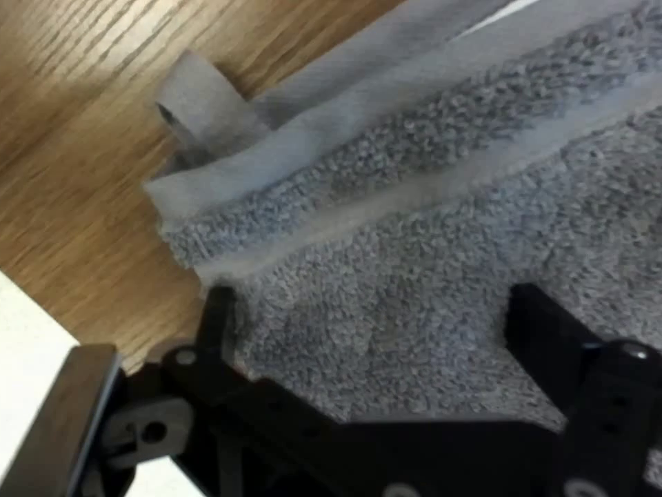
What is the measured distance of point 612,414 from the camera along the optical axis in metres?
0.093

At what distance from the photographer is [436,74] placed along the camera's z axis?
0.139 metres

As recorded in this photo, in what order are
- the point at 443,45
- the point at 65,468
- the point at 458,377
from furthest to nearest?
the point at 458,377 → the point at 443,45 → the point at 65,468

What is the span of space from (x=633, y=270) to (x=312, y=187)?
0.315ft

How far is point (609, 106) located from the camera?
144 mm

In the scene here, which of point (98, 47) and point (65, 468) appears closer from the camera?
point (65, 468)

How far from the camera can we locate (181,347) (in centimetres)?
11.3

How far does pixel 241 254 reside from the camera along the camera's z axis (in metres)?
0.156

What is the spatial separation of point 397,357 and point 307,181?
0.203ft

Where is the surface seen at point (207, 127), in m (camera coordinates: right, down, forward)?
(-0.037, -0.036, 0.148)

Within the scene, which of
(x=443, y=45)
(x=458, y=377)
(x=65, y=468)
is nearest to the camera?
(x=65, y=468)

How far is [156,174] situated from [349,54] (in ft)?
0.223

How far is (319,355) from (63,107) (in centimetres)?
11.4

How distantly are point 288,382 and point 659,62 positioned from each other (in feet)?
0.448

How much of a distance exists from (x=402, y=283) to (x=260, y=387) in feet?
0.239

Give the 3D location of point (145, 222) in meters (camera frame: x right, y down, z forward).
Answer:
(-0.064, -0.009, 0.169)

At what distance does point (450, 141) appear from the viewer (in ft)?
0.469

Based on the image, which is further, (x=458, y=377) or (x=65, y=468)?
(x=458, y=377)

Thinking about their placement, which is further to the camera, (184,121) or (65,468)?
(184,121)

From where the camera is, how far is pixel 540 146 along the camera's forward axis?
0.479ft

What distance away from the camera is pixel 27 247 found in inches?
6.69

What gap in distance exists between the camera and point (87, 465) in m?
0.080

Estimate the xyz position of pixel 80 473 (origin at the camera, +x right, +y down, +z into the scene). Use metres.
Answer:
(-0.040, 0.036, 0.077)
